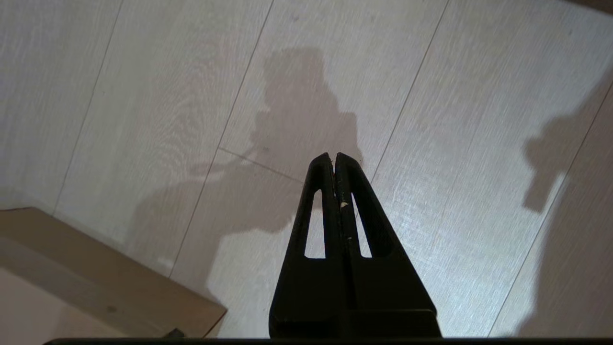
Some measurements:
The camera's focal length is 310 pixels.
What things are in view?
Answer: A black gripper, a pale wood-plank floor with shadows on it, and part of a brown box-like object at the lower left.
Which of pixel 507,327 and pixel 26,313 is at the front, depth-wise? Tell me briefly.
Answer: pixel 26,313
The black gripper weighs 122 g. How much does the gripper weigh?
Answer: 122 g
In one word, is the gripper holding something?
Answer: No
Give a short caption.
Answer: A black gripper points out over a light wooden floor crossed by soft shadows.
